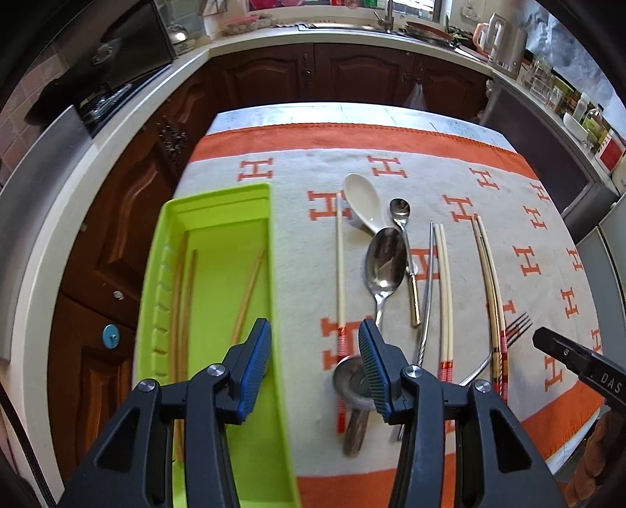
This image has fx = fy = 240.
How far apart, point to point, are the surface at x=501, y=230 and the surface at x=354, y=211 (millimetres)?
215 mm
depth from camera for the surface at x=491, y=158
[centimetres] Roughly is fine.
33 cm
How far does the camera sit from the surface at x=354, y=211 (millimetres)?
240 mm
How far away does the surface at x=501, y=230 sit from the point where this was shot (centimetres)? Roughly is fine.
25 cm
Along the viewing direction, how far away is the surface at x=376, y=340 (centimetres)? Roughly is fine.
10 cm
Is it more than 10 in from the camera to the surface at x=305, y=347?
No
